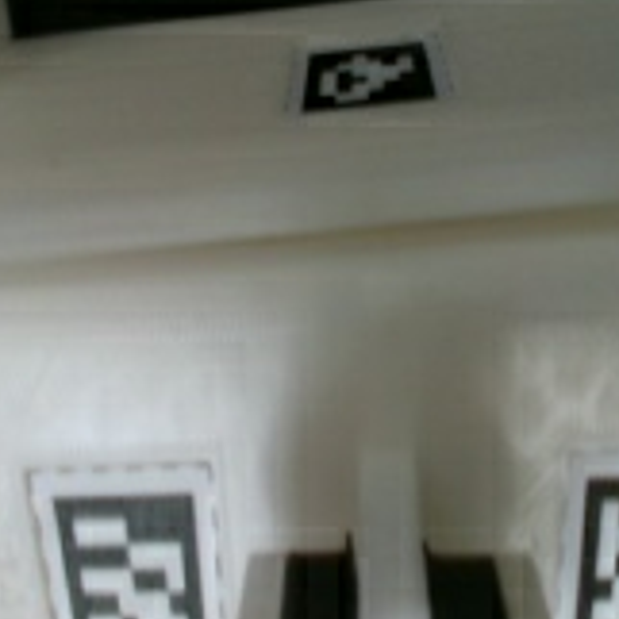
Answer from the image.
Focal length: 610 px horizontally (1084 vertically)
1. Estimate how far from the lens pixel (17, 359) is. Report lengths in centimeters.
8.1 cm
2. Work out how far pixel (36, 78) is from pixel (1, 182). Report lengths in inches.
1.1 in
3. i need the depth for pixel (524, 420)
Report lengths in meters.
0.079 m
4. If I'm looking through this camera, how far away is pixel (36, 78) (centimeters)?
9.8 cm
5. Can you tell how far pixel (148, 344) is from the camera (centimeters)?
7.9 cm
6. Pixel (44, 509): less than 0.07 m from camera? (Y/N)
N
